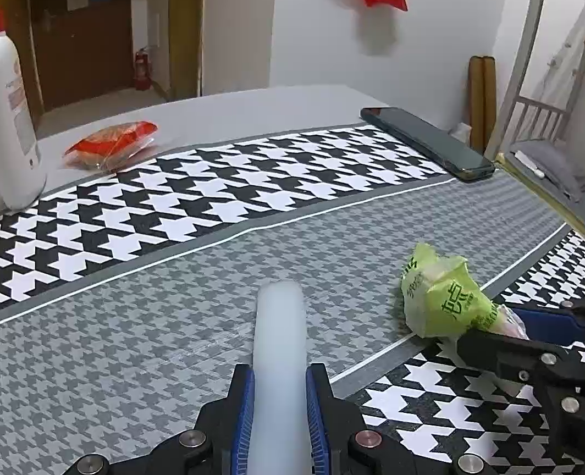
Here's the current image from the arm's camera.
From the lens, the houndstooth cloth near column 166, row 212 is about 218 mm away.
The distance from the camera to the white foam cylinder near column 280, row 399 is 115 mm.
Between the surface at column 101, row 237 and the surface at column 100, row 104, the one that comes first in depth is the surface at column 101, row 237.
